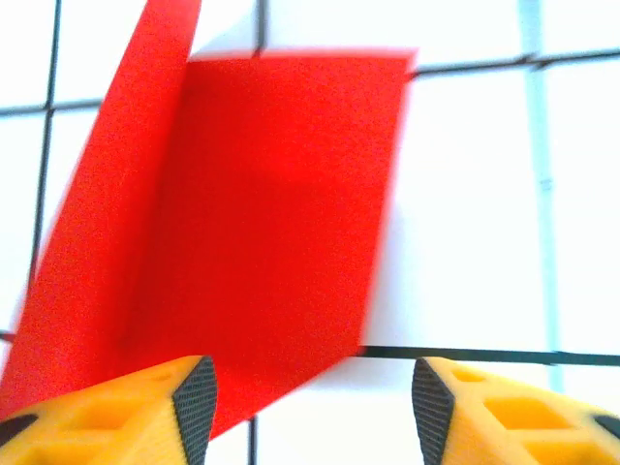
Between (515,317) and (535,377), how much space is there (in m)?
0.019

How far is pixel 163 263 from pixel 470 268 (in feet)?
0.364

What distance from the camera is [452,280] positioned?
0.129 metres

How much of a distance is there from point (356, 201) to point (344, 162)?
15 millimetres

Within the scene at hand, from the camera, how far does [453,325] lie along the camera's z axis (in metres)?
0.127

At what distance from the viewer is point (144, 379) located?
0.262ft

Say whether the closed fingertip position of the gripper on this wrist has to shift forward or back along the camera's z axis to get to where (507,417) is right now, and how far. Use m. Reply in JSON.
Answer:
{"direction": "back", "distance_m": 0.024}

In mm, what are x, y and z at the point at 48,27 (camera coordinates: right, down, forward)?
(-121, -97, 177)

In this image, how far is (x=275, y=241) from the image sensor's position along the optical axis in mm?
138

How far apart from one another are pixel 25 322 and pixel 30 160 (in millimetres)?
110

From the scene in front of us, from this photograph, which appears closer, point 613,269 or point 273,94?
point 613,269

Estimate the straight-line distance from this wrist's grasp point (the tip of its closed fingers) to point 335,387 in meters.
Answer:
0.044

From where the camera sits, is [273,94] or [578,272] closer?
[578,272]

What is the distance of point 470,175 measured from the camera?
0.432 ft

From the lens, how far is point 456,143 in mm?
134

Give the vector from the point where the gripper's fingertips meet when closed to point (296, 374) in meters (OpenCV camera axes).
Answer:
(-0.005, 0.014, 0.039)

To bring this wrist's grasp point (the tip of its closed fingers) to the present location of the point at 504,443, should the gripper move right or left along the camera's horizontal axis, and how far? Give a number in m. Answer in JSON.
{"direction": "right", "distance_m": 0.028}

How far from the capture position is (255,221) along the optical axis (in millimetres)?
140

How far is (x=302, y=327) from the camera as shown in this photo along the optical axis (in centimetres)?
13.2

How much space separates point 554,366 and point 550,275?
0.094 feet

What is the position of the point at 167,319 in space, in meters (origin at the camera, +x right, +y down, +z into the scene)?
(-0.052, 0.031, 0.141)

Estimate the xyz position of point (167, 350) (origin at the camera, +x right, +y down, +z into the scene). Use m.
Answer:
(-0.051, 0.042, 0.139)

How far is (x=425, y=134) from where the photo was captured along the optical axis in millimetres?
136

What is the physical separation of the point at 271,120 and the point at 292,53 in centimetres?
2.9
